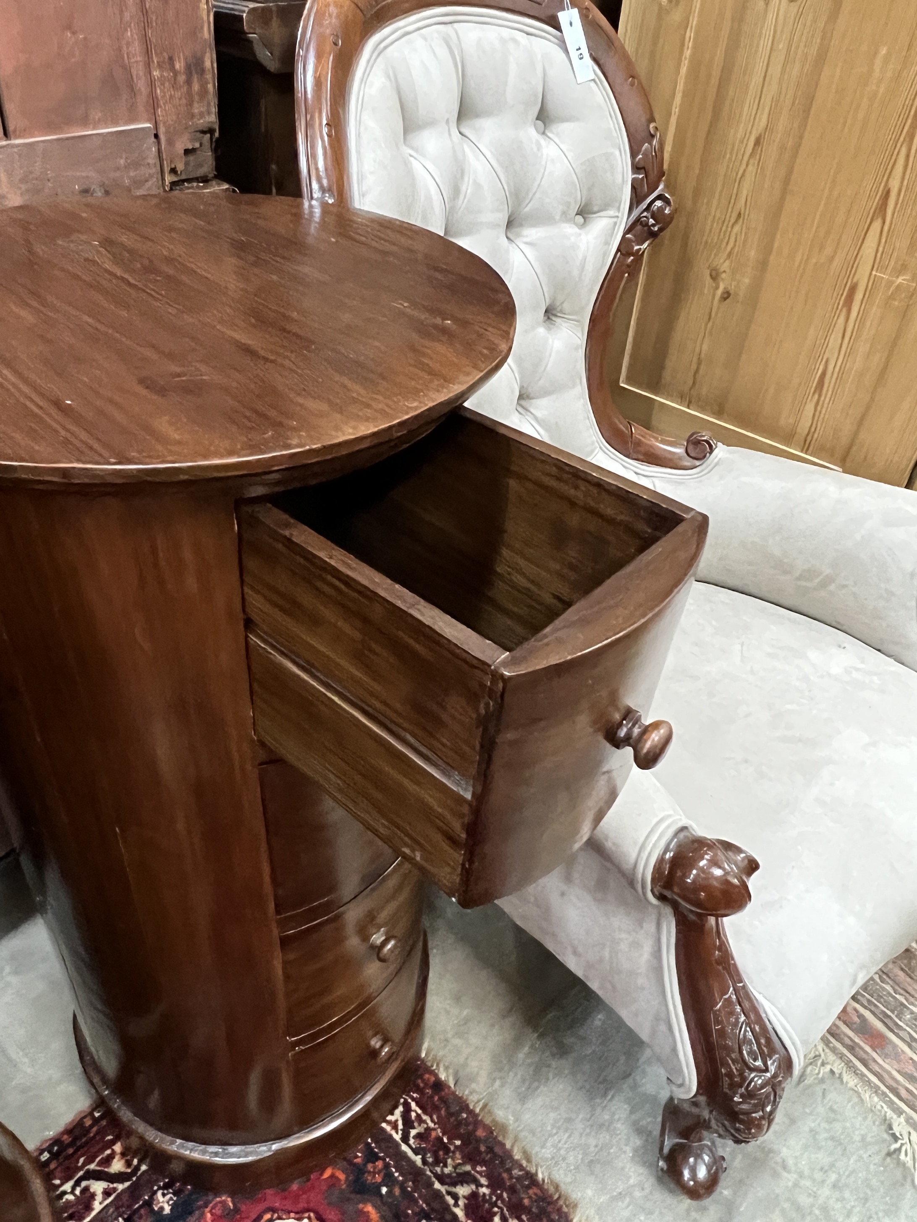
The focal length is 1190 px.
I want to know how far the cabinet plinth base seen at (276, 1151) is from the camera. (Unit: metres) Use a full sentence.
The z-distance from the camera to the cabinet plinth base seen at (276, 1151) is 1.3m.
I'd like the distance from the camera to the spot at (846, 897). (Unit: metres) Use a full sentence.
The camera depth at the spot at (846, 897) is 1.2m.
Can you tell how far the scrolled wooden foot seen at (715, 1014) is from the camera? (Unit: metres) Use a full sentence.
The estimated depth of the scrolled wooden foot seen at (715, 1014) from the camera is 1.1m.
